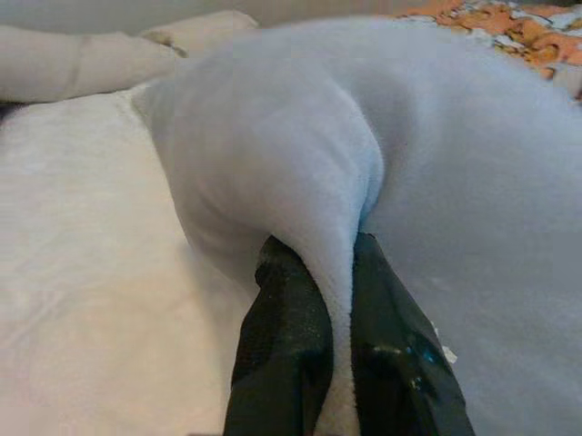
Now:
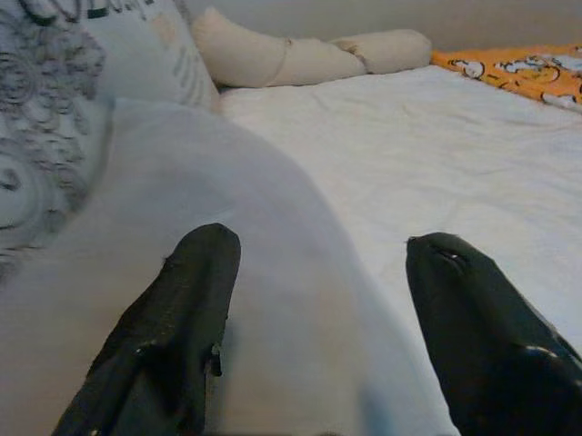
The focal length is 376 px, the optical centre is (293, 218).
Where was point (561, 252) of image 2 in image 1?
hidden
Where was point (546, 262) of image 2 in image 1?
hidden
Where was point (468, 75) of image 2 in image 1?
hidden
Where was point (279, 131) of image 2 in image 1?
[57, 166]
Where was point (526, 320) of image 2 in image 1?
on the gripper
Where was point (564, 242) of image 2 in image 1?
hidden
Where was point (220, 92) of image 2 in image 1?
[2, 113]
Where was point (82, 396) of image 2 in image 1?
on the gripper
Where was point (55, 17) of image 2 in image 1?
out of view
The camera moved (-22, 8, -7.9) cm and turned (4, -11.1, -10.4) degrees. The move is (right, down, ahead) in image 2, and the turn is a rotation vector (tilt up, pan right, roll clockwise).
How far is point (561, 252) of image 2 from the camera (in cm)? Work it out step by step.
Same point in image 1: hidden, so can't triangulate
Depth by eye ≈ 43.2 cm
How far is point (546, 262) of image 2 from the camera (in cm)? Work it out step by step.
Same point in image 1: hidden, so can't triangulate
Depth by eye ≈ 41.8 cm
